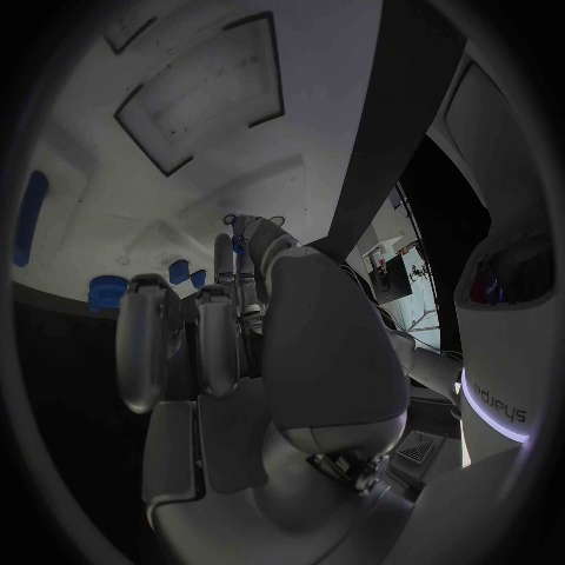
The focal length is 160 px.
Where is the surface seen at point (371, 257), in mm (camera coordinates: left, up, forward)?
(-1020, 218, 1569)

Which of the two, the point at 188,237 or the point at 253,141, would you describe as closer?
the point at 253,141

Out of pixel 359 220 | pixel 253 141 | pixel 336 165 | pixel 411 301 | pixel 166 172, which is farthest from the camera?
pixel 411 301

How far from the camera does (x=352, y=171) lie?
13.5cm

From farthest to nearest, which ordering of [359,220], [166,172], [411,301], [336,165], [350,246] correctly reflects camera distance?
1. [411,301]
2. [350,246]
3. [359,220]
4. [336,165]
5. [166,172]

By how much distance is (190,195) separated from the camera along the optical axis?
0.101m

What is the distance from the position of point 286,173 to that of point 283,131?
32 millimetres

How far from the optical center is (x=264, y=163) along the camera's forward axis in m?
0.099

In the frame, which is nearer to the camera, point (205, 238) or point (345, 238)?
point (205, 238)

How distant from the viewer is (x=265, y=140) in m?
0.084

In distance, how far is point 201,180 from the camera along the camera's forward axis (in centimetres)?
9.4

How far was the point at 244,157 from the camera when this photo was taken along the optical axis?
0.296 feet

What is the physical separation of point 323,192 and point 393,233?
174.5cm

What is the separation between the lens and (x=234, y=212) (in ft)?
0.431

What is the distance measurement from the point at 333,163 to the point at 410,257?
12.451ft

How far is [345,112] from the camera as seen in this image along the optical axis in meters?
0.077

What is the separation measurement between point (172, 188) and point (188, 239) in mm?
56

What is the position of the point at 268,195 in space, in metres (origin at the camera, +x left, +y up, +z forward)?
(0.009, 0.059, 0.128)

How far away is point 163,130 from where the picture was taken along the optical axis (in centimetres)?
4.5

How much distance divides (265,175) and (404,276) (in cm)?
174.5

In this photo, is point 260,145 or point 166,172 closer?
point 166,172

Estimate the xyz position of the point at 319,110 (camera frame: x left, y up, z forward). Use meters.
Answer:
(-0.025, 0.086, 0.075)

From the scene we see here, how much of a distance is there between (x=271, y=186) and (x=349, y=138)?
0.071 metres
